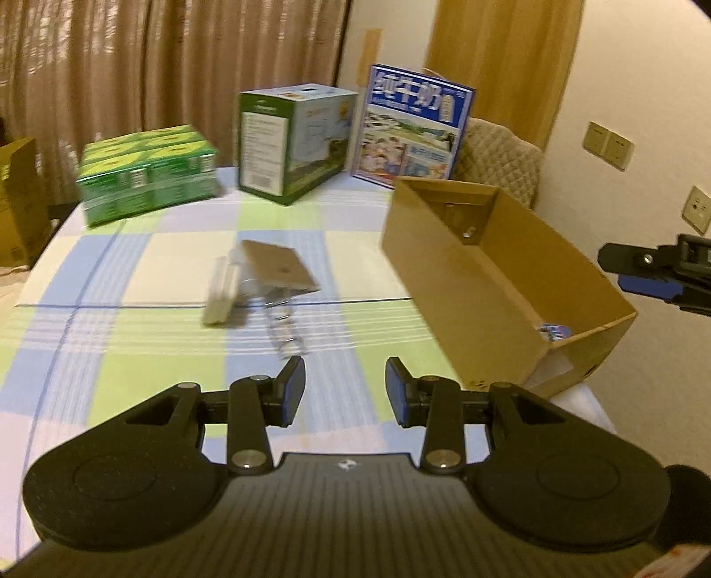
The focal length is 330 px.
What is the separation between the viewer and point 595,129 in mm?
680

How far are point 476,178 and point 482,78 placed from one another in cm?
27.9

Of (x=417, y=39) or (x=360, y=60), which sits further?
(x=360, y=60)

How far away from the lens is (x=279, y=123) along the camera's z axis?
51.2 centimetres

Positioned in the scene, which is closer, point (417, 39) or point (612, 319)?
point (612, 319)

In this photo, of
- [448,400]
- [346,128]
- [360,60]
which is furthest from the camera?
[360,60]

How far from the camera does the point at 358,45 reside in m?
1.042

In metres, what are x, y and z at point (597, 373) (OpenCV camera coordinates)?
(0.735, 0.262, 0.743)

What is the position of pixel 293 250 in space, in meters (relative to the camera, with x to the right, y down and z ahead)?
(-0.078, -0.049, 0.480)

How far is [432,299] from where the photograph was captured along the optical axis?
0.404 meters

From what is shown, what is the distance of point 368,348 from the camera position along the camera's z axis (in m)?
0.378

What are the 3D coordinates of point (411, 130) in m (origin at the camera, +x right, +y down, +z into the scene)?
(0.138, -0.326, 0.649)

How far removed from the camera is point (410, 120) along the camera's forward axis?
0.637 meters

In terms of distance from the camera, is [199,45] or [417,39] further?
[199,45]

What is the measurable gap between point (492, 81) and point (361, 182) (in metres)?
0.462

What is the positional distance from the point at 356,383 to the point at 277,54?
1394 millimetres

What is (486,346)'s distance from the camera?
0.308 metres

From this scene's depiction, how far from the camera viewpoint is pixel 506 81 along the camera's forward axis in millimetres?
707

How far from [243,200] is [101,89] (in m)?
1.235

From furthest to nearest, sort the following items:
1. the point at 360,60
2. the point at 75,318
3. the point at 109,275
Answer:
the point at 360,60
the point at 109,275
the point at 75,318

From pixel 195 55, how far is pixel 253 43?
258 mm

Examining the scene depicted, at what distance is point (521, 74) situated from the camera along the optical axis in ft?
2.296

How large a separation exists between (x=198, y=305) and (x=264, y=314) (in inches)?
3.32
